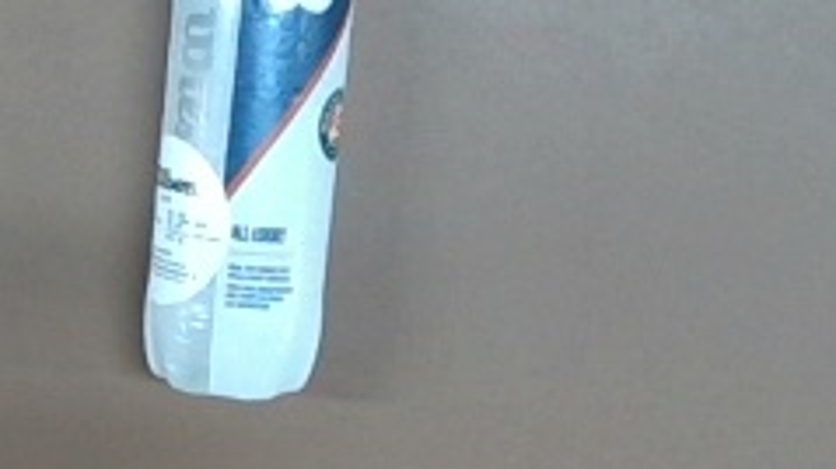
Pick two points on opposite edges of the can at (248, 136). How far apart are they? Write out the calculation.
True span ≈ 7.2 cm
Edge pixels: (160, 128), (338, 146)
Span in the image = √((338 − 160)² + (146 − 128)²) = 179 px
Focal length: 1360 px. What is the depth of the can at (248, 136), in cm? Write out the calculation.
Depth = focal length × true span ÷ span in the image = 1360 × 7.2 ÷ 179 = 54.7 cm
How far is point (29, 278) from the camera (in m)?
0.621
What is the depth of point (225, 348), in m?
0.552
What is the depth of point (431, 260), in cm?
61.3
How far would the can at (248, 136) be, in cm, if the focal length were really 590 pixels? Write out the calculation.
Depth = focal length × true span ÷ span in the image = 590 × 7.2 ÷ 179 = 23.7 cm
